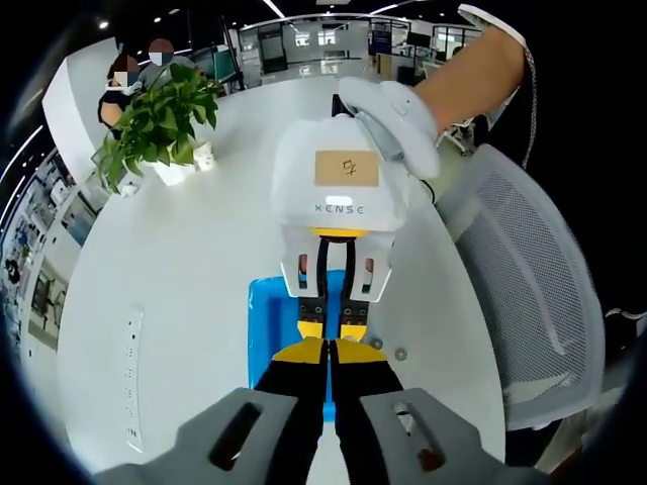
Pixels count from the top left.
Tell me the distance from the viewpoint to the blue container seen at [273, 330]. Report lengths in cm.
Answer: approx. 25.1 centimeters
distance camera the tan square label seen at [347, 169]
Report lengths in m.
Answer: approx. 0.078 meters
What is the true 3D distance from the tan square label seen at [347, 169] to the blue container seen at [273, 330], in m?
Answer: approx. 0.237 meters
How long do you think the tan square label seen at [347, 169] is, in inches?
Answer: approx. 0.9 inches
